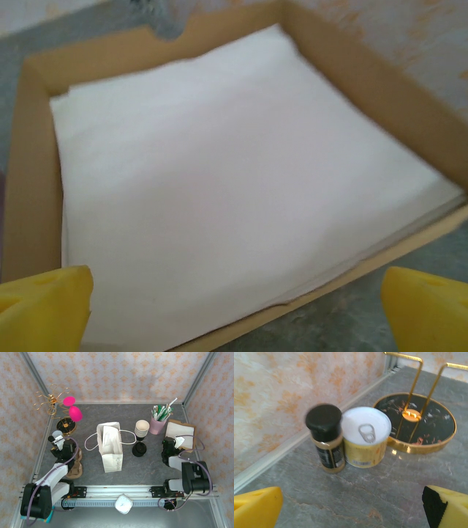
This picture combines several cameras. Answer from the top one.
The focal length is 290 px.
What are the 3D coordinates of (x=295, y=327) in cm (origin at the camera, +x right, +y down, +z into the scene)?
(2.9, 7.7, 14.2)

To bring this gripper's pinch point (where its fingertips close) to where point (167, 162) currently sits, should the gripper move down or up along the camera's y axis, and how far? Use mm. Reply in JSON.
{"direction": "up", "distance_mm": 42}

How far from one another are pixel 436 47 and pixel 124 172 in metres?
0.240

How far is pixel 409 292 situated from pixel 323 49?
194 millimetres

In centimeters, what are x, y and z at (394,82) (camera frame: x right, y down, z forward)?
(9.6, -5.5, 17.2)

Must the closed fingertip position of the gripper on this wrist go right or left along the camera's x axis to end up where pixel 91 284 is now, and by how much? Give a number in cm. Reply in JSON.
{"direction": "left", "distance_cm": 4.9}

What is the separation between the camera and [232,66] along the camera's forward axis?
9.33 inches

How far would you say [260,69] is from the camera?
23.0cm

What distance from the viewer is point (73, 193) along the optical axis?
171 mm

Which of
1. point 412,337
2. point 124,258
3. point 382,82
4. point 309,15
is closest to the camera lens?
point 412,337

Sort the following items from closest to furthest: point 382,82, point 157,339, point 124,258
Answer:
1. point 157,339
2. point 124,258
3. point 382,82

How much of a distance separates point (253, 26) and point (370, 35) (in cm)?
10.2

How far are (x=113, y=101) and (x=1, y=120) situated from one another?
4.56 inches

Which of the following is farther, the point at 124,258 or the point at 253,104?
the point at 253,104

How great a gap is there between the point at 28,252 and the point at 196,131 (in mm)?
114

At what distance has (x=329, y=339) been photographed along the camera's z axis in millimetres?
138

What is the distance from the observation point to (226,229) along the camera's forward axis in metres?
0.153

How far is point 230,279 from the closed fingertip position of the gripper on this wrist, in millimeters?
48

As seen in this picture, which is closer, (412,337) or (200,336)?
(412,337)

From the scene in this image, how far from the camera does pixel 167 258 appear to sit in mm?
144

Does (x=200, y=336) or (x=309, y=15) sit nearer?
(x=200, y=336)

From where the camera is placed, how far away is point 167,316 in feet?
0.424

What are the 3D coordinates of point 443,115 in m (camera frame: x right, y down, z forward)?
(0.110, -0.031, 0.151)

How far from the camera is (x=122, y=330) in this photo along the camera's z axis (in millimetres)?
126

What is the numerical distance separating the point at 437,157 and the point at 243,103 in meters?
0.125

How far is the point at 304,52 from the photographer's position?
0.241 meters

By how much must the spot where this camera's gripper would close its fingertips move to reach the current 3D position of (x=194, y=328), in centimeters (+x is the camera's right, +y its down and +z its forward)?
(-1.9, 3.3, 3.2)
